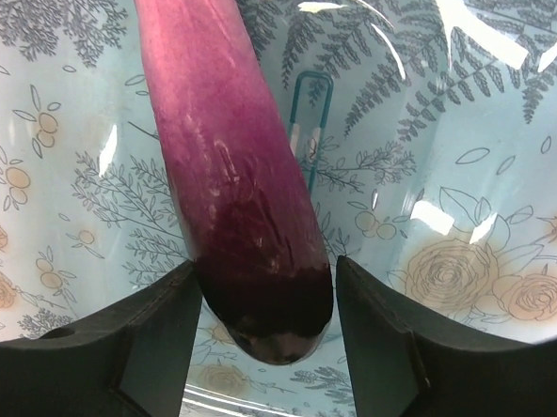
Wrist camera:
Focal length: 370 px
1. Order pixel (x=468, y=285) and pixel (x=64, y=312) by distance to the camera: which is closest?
Pixel (x=468, y=285).
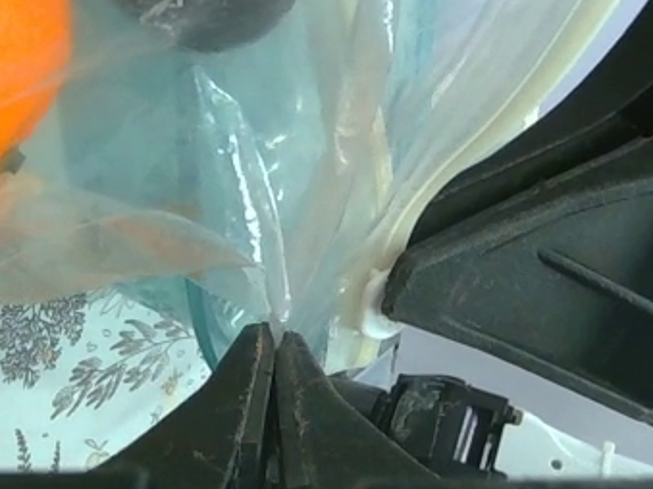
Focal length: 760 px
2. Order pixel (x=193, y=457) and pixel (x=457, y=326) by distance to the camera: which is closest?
Pixel (x=193, y=457).
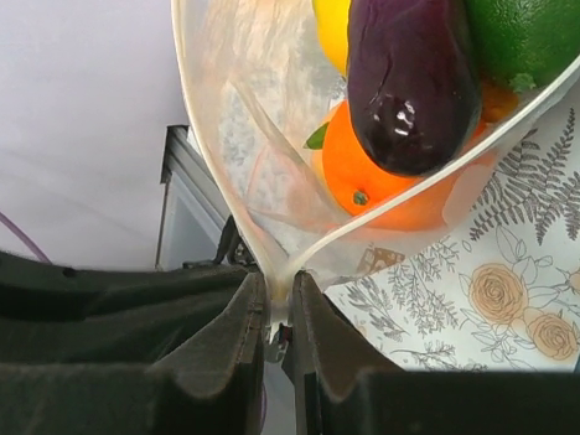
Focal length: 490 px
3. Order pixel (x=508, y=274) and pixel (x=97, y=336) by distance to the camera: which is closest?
Pixel (x=97, y=336).
